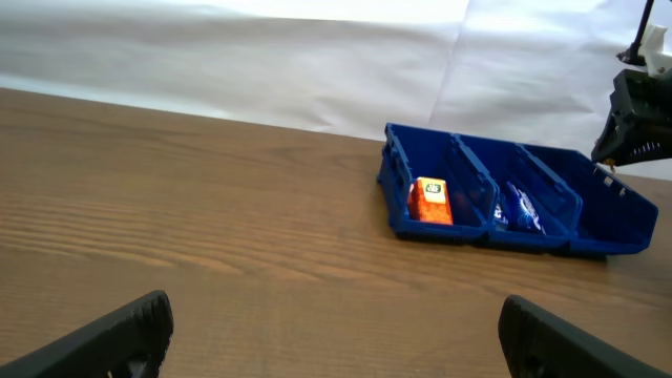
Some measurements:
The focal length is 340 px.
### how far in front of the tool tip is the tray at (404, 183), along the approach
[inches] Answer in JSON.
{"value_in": 10.7}

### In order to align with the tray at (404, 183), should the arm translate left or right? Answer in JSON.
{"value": "right"}

